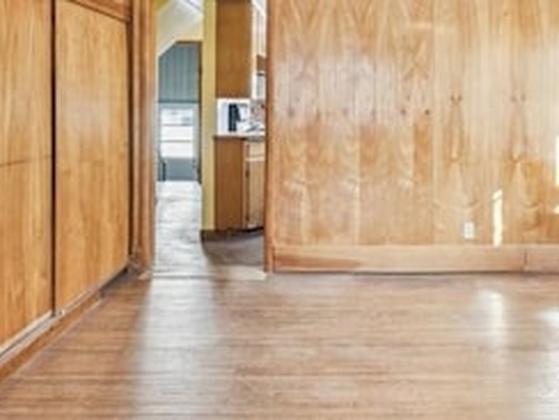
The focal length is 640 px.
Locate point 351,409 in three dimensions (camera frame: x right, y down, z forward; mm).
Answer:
(339, 873, 3003)

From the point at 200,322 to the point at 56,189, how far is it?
3.94 ft

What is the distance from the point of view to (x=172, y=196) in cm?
1021

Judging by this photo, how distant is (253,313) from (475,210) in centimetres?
207

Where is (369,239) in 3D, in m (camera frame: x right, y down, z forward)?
(0.76, 0.22, 5.29)

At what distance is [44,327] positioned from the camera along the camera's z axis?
3.84 meters

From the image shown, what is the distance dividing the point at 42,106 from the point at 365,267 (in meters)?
2.78

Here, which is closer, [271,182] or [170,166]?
[271,182]

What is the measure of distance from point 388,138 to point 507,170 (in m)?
1.02

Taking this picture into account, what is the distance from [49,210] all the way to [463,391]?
2.50 metres

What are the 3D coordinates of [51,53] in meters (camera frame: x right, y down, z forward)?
(-1.32, -0.93, 3.78)

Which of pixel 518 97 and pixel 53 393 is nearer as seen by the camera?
pixel 53 393

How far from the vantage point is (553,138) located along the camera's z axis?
199 inches

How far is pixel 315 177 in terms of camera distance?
5266 millimetres

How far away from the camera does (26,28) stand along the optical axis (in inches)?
137

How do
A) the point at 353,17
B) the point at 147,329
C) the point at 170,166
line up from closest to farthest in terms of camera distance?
the point at 147,329 → the point at 353,17 → the point at 170,166

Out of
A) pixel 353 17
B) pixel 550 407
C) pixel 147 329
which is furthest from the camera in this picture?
pixel 353 17

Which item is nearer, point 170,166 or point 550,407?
point 550,407

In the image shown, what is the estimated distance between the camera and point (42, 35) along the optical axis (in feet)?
12.0

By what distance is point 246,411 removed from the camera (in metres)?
3.02

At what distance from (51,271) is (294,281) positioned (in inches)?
72.5

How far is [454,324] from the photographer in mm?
4040

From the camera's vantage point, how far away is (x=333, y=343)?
3.80m
